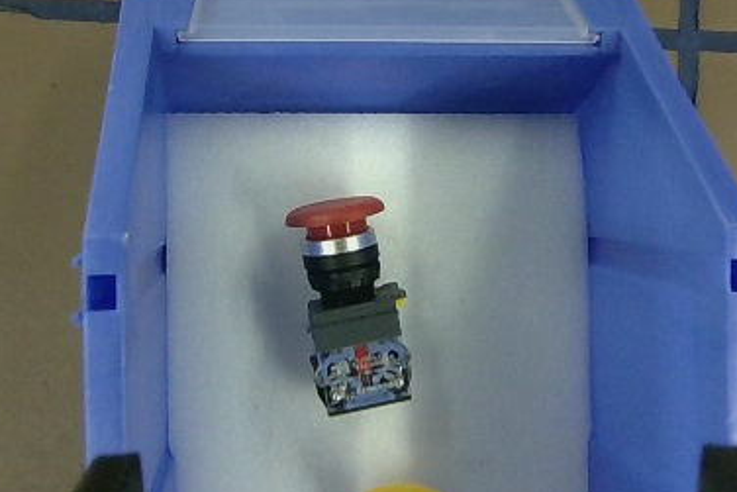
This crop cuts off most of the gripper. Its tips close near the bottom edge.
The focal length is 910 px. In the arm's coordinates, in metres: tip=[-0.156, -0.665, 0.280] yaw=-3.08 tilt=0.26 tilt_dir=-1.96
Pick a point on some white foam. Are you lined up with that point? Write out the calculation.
White foam: pixel (483, 226)
Going straight down, the gripper lands at: (324, 353)
Error right in the picture ≈ 0.077 m
Error up in the picture ≈ 0.050 m
Picture right, in the arm's axes = (cos(yaw), sin(yaw)) = (cos(-3.08), sin(-3.08)) = (-0.998, -0.062)
Picture up, in the arm's axes = (-sin(yaw), cos(yaw)) = (0.062, -0.998)
Move = error right × picture right + error up × picture up = 0.077 × (-0.998, -0.062) + 0.050 × (0.062, -0.998) = (-0.074, -0.055) m
New position = tip + move = (-0.156, -0.665) + (-0.074, -0.055) = (-0.230, -0.720) m
Length of the move = √((-0.074)² + (-0.055)²) = 0.092 m
Lined up (within 0.02 m)? 0.092 ≥ 0.02, so no
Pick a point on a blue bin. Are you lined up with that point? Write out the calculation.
Blue bin: pixel (202, 46)
Going straight down, the gripper lands at: (324, 353)
Error right in the picture ≈ -0.046 m
Error up in the picture ≈ 0.121 m
Picture right, in the arm's axes = (cos(yaw), sin(yaw)) = (cos(-3.08), sin(-3.08)) = (-0.998, -0.062)
Picture up, in the arm's axes = (-sin(yaw), cos(yaw)) = (0.062, -0.998)
Move = error right × picture right + error up × picture up = -0.046 × (-0.998, -0.062) + 0.121 × (0.062, -0.998) = (0.053, -0.118) m
New position = tip + move = (-0.156, -0.665) + (0.053, -0.118) = (-0.103, -0.783) m
Length of the move = √(0.053² + (-0.118)²) = 0.129 m
Lined up (within 0.02 m)? 0.129 ≥ 0.02, so no
